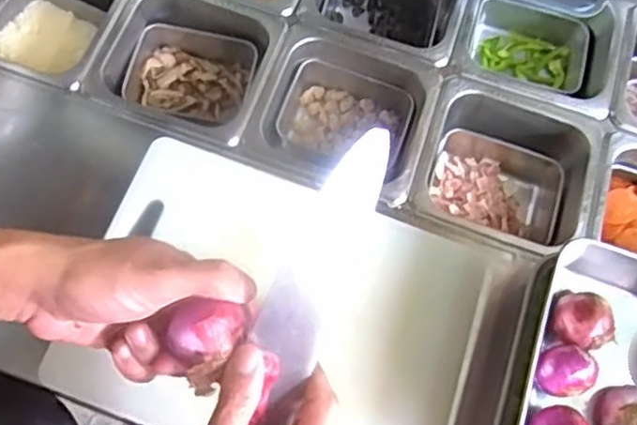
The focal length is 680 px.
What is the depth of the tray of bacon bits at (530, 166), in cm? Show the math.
Edge pixels: (424, 143), (591, 194)
True size ~ 18.7 cm
Size in pixels = sqrt((591 - 424)**2 + (194 - 143)**2) = 175 px
Distance from the camera = focal length * true size / size in pixels = 680 * 18.7 / 175 = 72.7 cm
